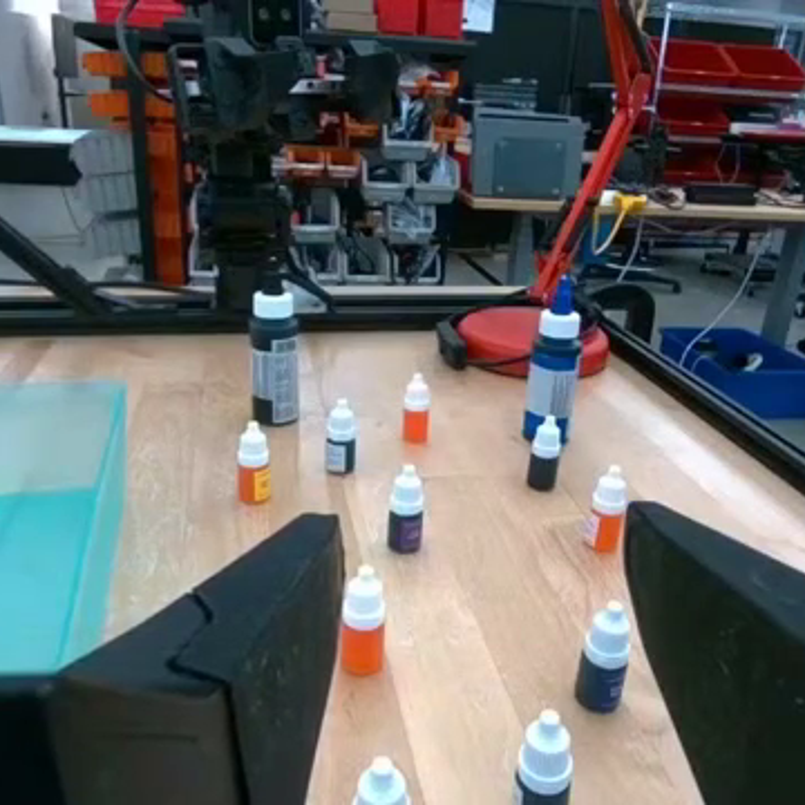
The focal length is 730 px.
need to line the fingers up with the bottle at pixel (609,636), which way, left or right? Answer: Right
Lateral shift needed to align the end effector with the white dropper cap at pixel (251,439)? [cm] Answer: 10.8 centimetres to the left
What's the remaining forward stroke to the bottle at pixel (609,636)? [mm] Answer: Around 143 millimetres
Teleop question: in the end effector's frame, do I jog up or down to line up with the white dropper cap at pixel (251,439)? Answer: Down
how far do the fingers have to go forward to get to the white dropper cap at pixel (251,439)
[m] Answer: Around 0.295 metres
